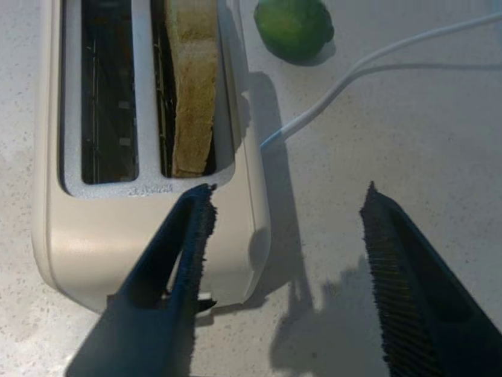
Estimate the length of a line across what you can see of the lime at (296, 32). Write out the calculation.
Physical size ≈ 8.0 cm
Opposite edges: (259, 32), (333, 32)
Size in pixels = 333 − 259 = 74 px
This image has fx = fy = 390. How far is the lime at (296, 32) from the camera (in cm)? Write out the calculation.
Distance = focal length × physical size / size in pixels = 390 × 8.0 / 74 = 42.2 cm
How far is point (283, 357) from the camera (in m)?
0.35
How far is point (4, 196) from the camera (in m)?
0.36
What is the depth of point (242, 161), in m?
0.21
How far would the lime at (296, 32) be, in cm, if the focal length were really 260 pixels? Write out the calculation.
Distance = focal length × physical size / size in pixels = 260 × 8.0 / 74 = 28.1 cm
